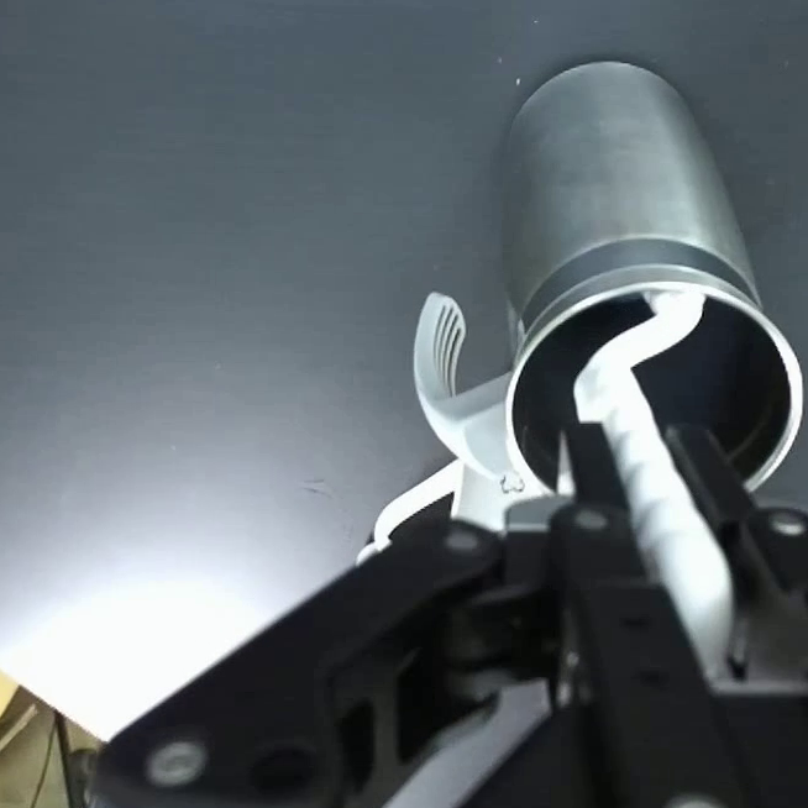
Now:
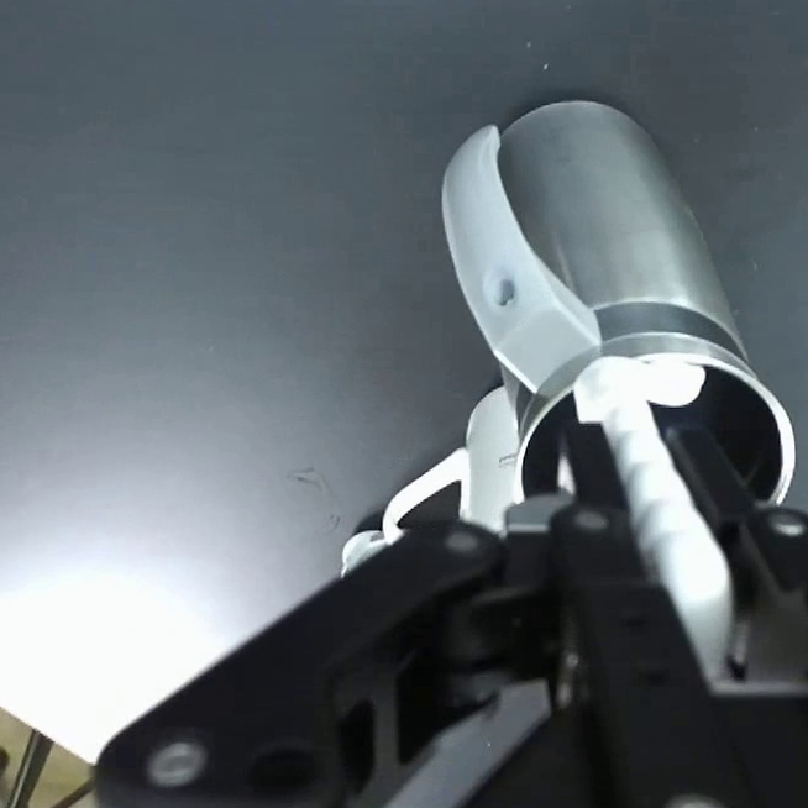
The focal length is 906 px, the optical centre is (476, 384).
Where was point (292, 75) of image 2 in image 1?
[276, 98]
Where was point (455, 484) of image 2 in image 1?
[451, 494]
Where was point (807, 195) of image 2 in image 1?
[802, 196]
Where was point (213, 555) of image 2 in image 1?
[235, 565]
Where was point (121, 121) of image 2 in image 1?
[121, 149]
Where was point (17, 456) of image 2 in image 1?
[49, 469]
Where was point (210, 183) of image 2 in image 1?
[207, 205]
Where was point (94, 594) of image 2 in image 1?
[127, 602]
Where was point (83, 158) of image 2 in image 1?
[89, 185]
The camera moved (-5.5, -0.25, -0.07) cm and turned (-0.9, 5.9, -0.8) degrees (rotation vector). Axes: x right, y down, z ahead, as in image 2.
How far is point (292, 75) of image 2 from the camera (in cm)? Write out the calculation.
Match in image 1: (276, 98)
Lens distortion: small
Corrected for the turn = (276, 98) rotated by (0.9, -5.9, 0.8) degrees = (178, 70)
Shift in x = 178 - 292 = -114 px
Pixels from centre = 178 - 476 = -298 px
Depth = (focal length · move right - pixels from centre · move ahead) / shift = (906 · (-5.5) - (-298) · (-0.07)) / (-114) = (-4983 - 20.86) / (-114) = -5003.86 / (-114) = 43.9 cm
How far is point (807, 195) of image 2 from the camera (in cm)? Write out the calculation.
Match in image 1: (802, 196)
Lens distortion: small
Corrected for the turn = (802, 196) rotated by (0.9, -5.9, 0.8) degrees = (704, 191)
Shift in x = 704 - 807 = -103 px
Pixels from centre = 704 - 476 = 228 px
Depth = (focal length · move right - pixels from centre · move ahead) / shift = (906 · (-5.5) - 228 · (-0.07)) / (-103) = (-4983 - (-15.96)) / (-103) = -4967.04 / (-103) = 48.2 cm
